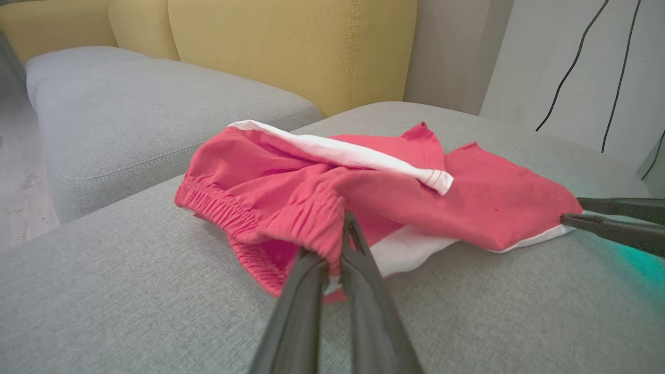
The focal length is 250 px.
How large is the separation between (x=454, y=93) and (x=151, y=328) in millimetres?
887

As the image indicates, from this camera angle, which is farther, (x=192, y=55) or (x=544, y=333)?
(x=192, y=55)

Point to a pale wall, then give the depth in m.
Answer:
(550, 31), 0.732 m

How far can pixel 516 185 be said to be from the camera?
235 mm

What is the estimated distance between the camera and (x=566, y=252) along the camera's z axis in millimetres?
209

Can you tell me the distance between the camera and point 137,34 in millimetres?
1445

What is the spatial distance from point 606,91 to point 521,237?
884 millimetres

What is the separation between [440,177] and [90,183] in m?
0.492

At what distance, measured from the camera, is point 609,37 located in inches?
25.41

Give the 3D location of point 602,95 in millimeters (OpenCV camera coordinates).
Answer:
(796, -306, 707)

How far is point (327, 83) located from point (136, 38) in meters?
1.576

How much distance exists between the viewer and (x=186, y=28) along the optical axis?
1.076 meters

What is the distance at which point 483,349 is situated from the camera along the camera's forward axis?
14.4 cm

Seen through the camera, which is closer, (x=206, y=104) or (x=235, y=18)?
(x=206, y=104)

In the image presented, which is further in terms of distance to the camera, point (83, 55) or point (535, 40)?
point (83, 55)

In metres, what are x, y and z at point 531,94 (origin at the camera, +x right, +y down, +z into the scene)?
(0.673, -0.353, 0.838)

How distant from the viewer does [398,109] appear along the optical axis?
525 mm

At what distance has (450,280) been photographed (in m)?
0.177
